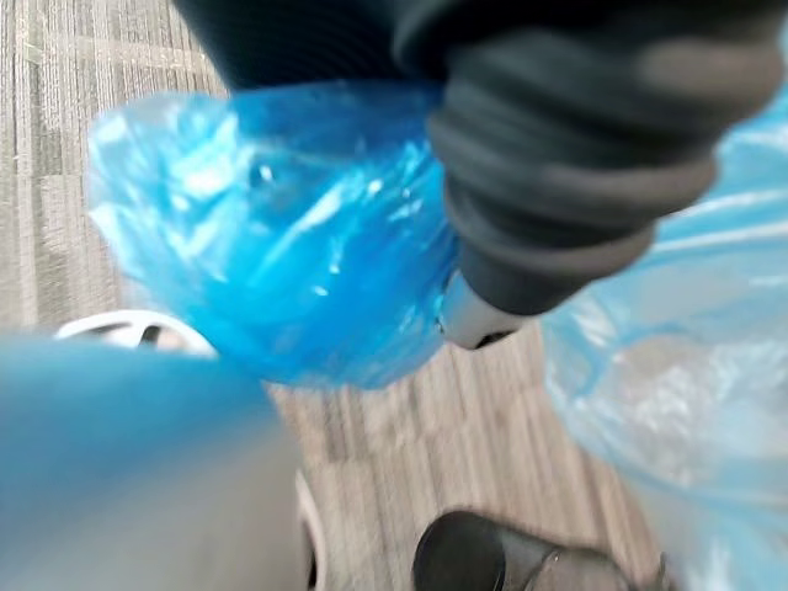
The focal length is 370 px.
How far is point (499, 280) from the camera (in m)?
0.07
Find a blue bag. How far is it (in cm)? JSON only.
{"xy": [277, 216], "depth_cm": 8.7}
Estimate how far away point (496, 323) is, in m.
0.09
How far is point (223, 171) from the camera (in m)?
0.09
